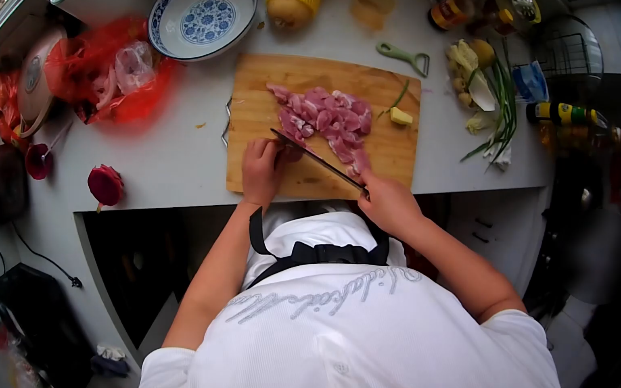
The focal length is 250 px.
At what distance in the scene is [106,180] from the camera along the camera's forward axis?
0.39 metres

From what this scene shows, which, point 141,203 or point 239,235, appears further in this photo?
point 141,203

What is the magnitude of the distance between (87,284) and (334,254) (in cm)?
77.9

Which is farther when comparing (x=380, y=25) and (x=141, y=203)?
(x=141, y=203)

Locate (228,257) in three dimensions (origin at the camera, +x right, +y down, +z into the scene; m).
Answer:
(-0.128, 0.099, 0.366)

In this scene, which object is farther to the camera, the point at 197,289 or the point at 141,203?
the point at 141,203

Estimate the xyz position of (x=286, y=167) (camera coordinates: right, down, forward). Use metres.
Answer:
(-0.045, -0.051, 0.469)

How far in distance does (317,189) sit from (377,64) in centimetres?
30.3

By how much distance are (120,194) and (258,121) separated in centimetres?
34.3

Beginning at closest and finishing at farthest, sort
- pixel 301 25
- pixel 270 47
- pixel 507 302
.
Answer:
1. pixel 507 302
2. pixel 301 25
3. pixel 270 47

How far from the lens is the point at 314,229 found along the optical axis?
15.16 inches

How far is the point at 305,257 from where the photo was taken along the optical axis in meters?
0.33

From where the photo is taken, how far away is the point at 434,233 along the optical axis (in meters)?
0.32

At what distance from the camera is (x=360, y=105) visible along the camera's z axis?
0.46 m

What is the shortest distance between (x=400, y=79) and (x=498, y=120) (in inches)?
11.36

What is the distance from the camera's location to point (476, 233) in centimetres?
106.8

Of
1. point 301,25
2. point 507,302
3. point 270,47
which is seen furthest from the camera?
point 270,47

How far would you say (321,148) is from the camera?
1.534ft

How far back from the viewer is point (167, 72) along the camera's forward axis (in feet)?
1.35

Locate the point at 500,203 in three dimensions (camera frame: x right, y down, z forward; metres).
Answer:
(0.866, 0.038, 0.885)

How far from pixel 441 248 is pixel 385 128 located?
0.28 meters

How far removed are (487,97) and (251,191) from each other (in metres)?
0.56

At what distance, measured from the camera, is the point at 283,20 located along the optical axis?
378 mm
